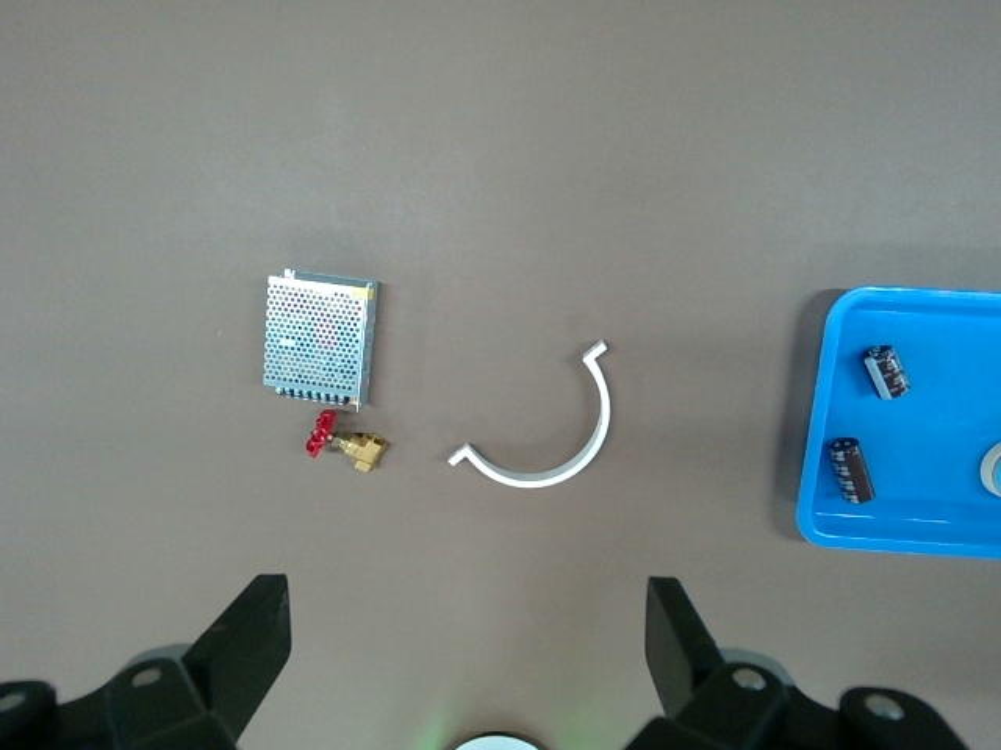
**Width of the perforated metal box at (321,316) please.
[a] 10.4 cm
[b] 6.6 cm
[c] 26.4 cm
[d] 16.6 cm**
[a] 10.4 cm

